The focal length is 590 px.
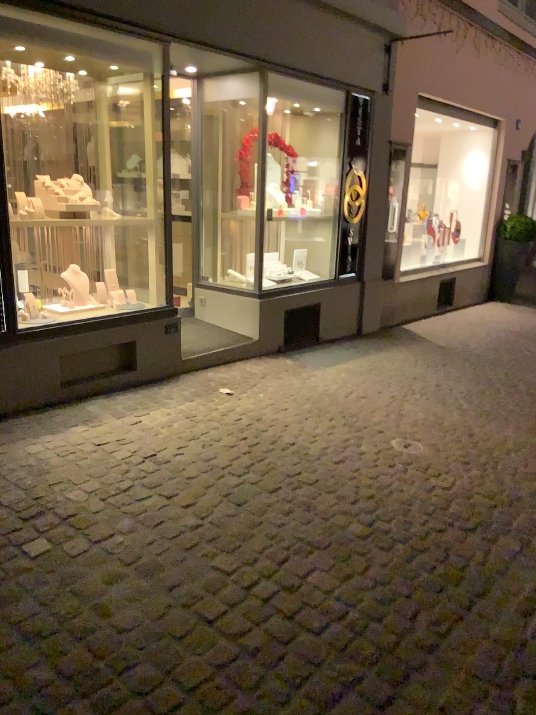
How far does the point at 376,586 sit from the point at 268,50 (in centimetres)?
416

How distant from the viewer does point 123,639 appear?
72.8 inches

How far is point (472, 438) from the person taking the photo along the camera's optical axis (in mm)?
3879

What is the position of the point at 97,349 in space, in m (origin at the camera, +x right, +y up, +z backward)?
(-1.16, 0.00, -4.05)

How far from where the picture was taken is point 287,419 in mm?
3869

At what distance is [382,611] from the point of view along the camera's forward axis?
2109mm

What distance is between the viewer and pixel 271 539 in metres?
2.48

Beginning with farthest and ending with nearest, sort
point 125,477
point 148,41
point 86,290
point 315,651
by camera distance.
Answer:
point 86,290
point 148,41
point 125,477
point 315,651

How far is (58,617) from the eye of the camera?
1.91 m

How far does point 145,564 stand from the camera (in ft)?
7.31

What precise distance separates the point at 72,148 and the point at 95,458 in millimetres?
2420

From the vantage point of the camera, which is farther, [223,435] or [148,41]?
[148,41]

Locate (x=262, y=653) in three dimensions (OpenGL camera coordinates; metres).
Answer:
(-0.01, -0.96, -1.86)

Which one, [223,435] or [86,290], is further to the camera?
[86,290]

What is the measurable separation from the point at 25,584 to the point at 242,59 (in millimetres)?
4004

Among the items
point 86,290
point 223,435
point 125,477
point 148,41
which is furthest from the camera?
point 86,290

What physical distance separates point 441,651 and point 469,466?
1.64 meters

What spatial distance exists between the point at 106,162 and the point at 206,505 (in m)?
2.88

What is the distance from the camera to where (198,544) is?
2389 millimetres

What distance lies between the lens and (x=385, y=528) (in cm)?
267

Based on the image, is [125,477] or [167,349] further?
[167,349]

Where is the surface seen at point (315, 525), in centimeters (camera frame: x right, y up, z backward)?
(22, -78, -263)

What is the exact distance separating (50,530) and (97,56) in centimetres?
292
